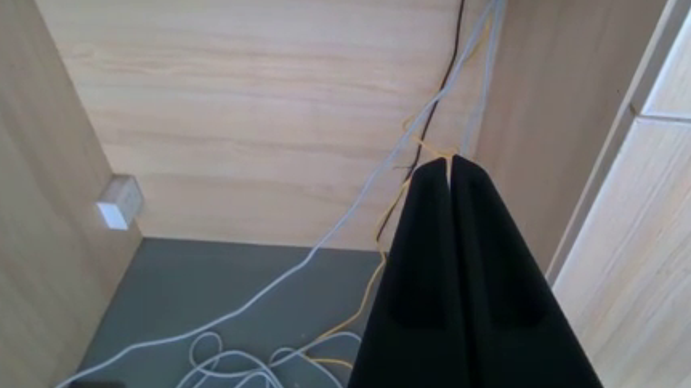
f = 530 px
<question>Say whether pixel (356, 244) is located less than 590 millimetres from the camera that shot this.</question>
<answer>No.</answer>
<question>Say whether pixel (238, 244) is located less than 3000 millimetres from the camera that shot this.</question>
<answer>Yes.</answer>
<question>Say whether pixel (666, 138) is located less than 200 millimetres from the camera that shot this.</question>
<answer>No.</answer>
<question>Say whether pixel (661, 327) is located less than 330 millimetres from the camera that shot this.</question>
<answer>No.</answer>
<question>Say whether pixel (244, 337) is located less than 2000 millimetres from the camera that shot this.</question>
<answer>Yes.</answer>
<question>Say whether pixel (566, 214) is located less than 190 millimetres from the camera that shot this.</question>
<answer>No.</answer>
